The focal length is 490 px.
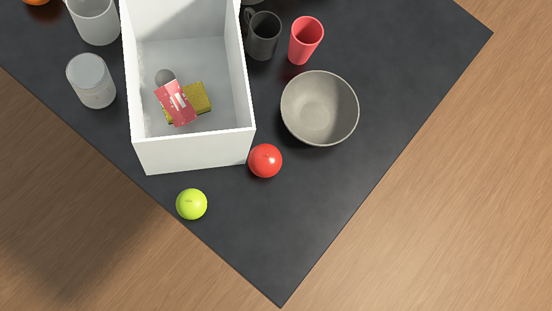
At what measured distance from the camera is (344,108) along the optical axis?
42.22 inches

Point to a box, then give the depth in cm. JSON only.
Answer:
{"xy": [176, 103], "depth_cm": 95.0}

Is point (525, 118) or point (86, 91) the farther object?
point (525, 118)

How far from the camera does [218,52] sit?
1.08 metres

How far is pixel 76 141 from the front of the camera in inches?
69.77

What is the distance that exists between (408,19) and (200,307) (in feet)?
3.72

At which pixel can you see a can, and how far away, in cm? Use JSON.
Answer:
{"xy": [91, 80], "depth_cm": 91.4}

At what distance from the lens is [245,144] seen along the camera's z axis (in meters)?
0.89

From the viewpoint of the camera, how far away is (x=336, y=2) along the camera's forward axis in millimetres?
1166

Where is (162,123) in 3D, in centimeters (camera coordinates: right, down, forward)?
(-23.5, -6.6, 102.2)

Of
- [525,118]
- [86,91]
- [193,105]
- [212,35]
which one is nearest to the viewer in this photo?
[86,91]

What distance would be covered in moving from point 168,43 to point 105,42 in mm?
130

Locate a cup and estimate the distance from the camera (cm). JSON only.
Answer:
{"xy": [305, 34], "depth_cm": 107.2}

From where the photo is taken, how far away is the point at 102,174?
175.4cm

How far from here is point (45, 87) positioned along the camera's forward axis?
1010mm

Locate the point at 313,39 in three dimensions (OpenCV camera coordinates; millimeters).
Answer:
(82, -249, 1063)

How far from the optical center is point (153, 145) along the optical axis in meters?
0.81

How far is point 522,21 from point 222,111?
1.75 metres

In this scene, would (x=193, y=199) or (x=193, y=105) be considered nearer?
(x=193, y=199)

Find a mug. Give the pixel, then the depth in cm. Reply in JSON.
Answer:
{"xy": [263, 29], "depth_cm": 109.2}

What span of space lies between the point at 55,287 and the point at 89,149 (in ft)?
1.58
